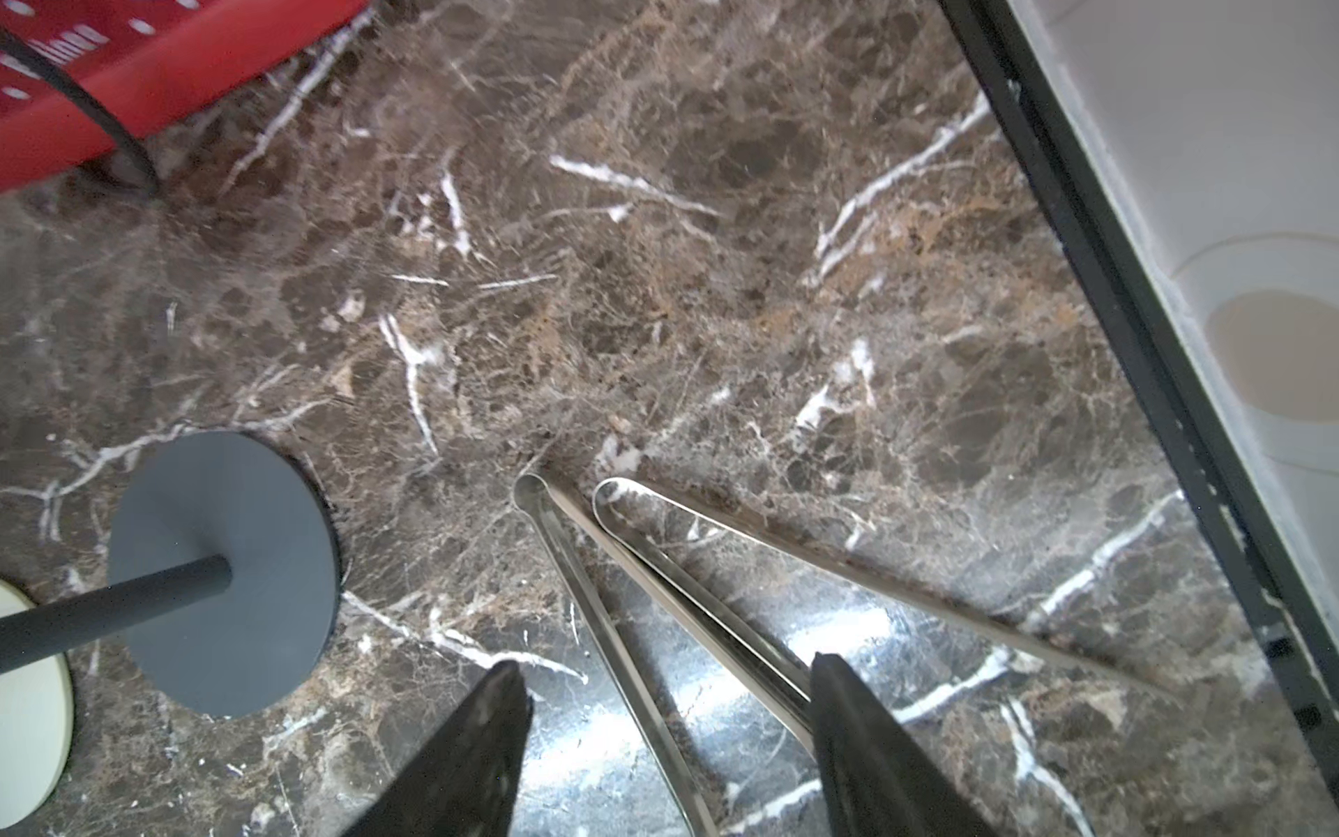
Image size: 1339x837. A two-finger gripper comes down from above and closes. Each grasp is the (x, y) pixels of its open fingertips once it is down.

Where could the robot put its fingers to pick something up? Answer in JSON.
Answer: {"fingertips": [[630, 593], [679, 538]]}

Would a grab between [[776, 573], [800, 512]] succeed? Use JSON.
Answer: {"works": true}

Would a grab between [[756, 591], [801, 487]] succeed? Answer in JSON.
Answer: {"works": true}

